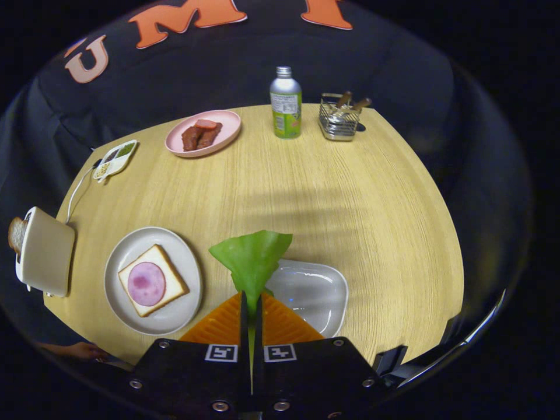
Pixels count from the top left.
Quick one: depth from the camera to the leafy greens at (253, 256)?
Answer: ~14.1 centimetres.
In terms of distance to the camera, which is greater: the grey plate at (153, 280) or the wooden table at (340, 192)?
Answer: The wooden table.
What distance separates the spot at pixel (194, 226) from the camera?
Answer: ~29.6 centimetres.
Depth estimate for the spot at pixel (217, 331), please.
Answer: ~8.1 centimetres.
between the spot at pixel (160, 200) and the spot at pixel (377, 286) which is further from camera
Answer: The spot at pixel (160, 200).
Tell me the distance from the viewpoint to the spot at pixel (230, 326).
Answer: ~8.7 centimetres.
